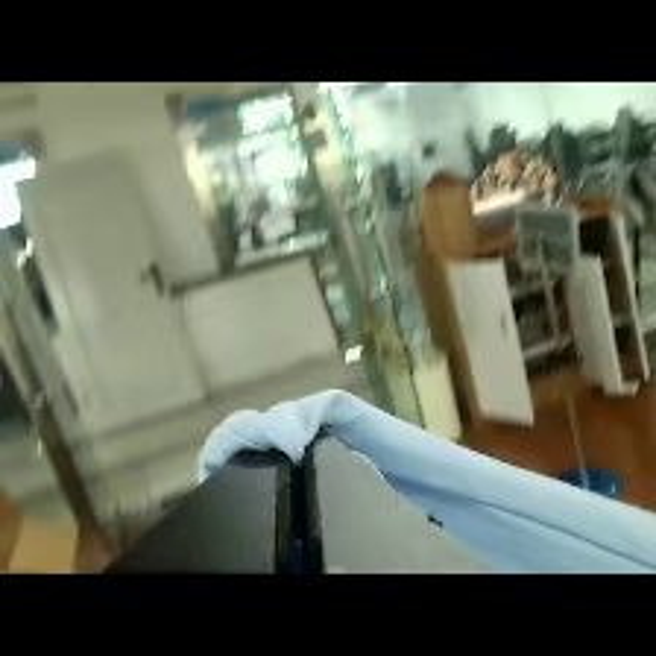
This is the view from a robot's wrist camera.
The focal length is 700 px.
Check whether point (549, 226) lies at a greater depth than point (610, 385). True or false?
false

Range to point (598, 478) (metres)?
2.52

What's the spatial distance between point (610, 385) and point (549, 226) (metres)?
1.05

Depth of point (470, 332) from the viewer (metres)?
2.85

